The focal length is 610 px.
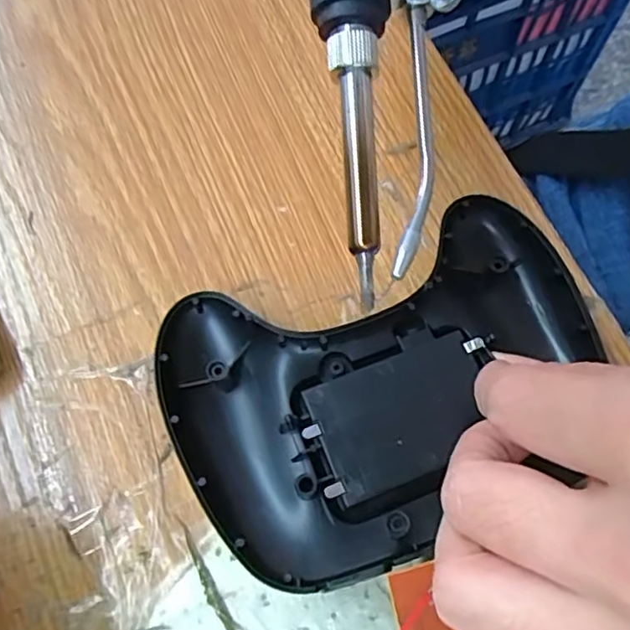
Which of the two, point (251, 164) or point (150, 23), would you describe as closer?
point (251, 164)

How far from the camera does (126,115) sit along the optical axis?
0.762ft

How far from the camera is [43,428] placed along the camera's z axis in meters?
0.19

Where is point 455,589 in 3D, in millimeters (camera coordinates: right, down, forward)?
(28, 56, 122)

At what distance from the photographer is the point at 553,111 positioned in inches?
42.36

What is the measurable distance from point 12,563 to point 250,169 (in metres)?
0.14

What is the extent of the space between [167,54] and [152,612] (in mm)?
200

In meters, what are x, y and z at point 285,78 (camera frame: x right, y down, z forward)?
(-0.011, -0.092, 0.237)

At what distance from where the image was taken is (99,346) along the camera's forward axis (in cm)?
20.0

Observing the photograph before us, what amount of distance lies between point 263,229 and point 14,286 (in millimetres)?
85

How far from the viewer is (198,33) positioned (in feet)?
0.81

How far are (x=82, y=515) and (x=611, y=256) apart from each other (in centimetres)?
25.9

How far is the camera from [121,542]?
17.6 centimetres

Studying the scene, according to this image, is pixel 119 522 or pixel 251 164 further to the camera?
pixel 251 164

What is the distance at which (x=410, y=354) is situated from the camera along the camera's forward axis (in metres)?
0.18

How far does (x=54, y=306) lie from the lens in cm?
20.5

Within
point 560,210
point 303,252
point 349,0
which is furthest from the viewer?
point 560,210

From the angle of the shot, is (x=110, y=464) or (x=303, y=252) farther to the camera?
(x=303, y=252)

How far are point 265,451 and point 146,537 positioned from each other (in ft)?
0.14

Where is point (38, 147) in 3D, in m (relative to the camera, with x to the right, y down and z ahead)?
(-0.101, -0.062, 0.229)

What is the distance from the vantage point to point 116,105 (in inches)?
9.23

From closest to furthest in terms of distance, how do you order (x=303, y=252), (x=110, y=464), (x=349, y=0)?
(x=349, y=0) → (x=110, y=464) → (x=303, y=252)
